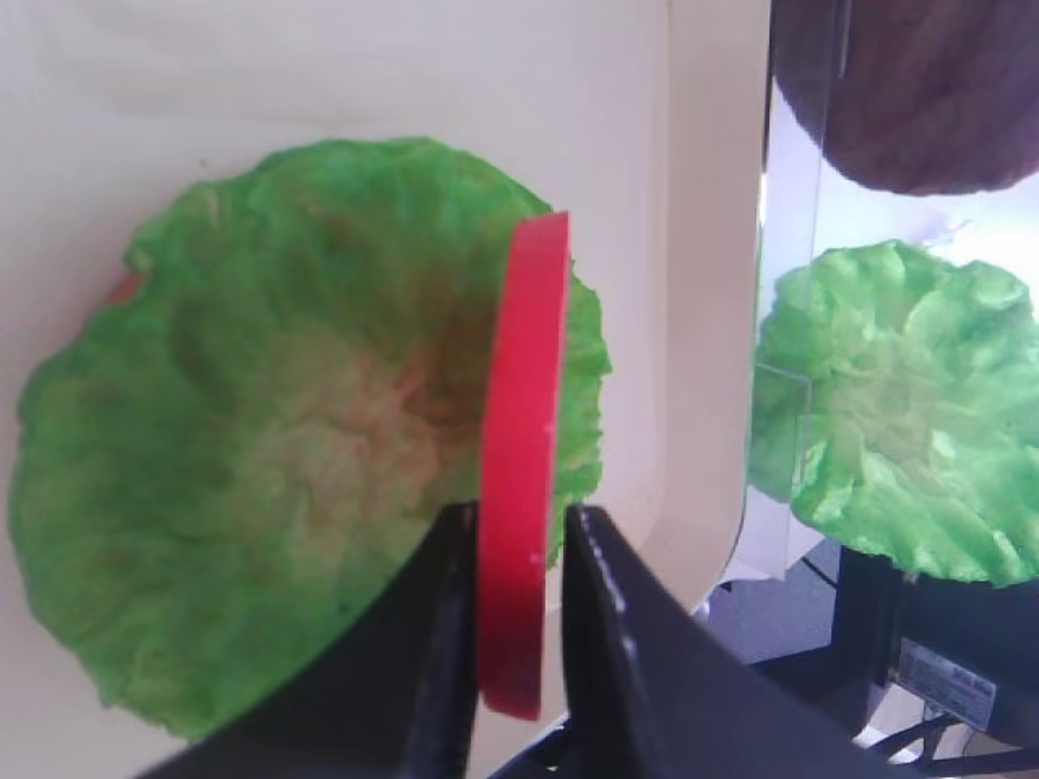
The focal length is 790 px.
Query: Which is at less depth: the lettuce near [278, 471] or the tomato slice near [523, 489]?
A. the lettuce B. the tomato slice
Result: B. the tomato slice
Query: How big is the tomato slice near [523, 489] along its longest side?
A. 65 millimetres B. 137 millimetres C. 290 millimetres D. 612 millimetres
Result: A. 65 millimetres
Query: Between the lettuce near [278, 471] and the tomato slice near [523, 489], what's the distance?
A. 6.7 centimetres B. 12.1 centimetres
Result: A. 6.7 centimetres
